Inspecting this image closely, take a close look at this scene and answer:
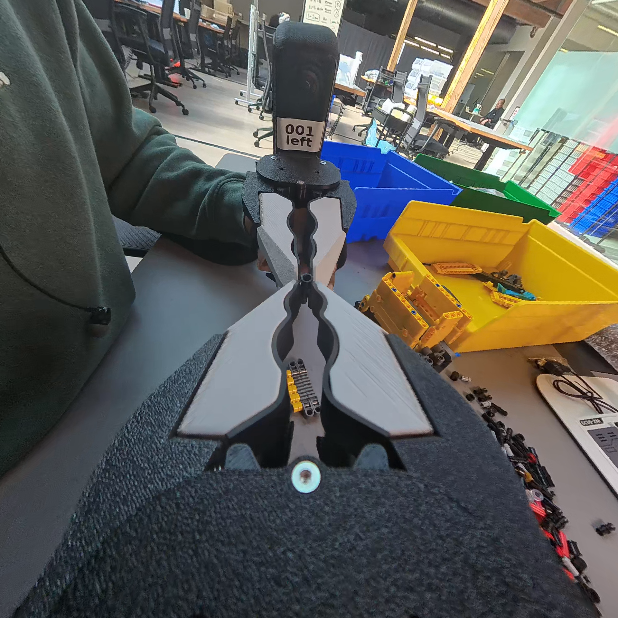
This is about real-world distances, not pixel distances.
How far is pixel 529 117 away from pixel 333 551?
6.497 meters

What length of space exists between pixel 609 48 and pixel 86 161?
21.176ft

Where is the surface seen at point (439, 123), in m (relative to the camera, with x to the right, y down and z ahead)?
(1.469, -2.093, 2.919)

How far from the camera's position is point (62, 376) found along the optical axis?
187mm

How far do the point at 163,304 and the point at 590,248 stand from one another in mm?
4806

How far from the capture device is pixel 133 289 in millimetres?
260

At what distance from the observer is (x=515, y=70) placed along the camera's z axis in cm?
493.9

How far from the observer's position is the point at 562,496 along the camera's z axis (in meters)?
0.227

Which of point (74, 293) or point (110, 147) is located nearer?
point (74, 293)

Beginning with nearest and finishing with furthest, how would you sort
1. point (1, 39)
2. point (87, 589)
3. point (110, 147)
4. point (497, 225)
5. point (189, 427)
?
point (87, 589) < point (189, 427) < point (1, 39) < point (110, 147) < point (497, 225)

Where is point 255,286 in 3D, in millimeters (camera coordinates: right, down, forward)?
(-66, -28, 324)

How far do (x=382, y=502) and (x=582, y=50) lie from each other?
22.042 ft

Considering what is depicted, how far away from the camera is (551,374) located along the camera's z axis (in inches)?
13.06

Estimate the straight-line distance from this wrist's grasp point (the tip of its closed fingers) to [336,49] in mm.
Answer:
154

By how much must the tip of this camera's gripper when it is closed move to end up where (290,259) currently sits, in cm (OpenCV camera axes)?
(-1.1, -1.6, 1.0)

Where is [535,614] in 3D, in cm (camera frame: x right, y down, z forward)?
(3.2, 4.3, 3.7)

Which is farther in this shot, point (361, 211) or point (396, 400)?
point (361, 211)

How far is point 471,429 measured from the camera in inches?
2.54

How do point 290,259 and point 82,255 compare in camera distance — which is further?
point 82,255

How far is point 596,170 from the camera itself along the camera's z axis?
11.832 ft

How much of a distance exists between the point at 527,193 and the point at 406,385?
0.833 metres

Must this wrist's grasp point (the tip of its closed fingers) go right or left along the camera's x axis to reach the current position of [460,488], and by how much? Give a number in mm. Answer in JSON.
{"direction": "right", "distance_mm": 31}

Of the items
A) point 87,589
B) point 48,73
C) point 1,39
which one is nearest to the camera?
point 87,589

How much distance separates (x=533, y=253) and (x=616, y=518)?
1.299ft

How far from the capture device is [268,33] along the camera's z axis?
3.089 m

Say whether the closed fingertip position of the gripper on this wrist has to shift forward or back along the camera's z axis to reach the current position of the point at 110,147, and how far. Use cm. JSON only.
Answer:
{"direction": "forward", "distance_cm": 12.2}

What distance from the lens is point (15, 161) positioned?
147mm
